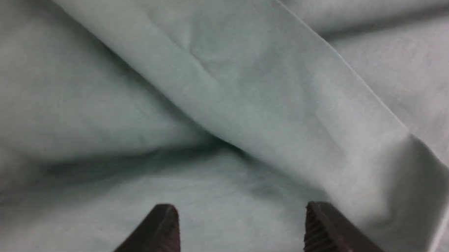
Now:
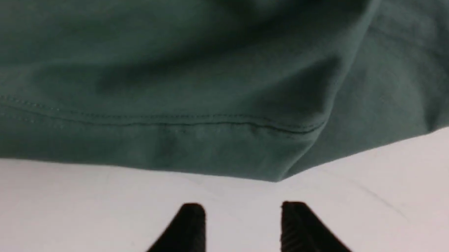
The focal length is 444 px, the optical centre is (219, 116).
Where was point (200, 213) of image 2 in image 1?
on the gripper
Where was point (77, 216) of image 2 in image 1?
out of view
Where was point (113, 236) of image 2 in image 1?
out of view
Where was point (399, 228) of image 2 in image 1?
out of view
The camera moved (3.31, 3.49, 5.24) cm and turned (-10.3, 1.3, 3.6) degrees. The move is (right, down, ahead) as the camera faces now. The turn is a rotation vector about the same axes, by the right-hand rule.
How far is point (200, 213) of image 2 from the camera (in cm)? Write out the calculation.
In image 1: it moves with the camera, so can't triangulate
Depth ≈ 11.1 cm
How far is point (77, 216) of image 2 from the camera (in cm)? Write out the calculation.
In image 1: out of view, so can't triangulate
Depth ≈ 20.6 cm
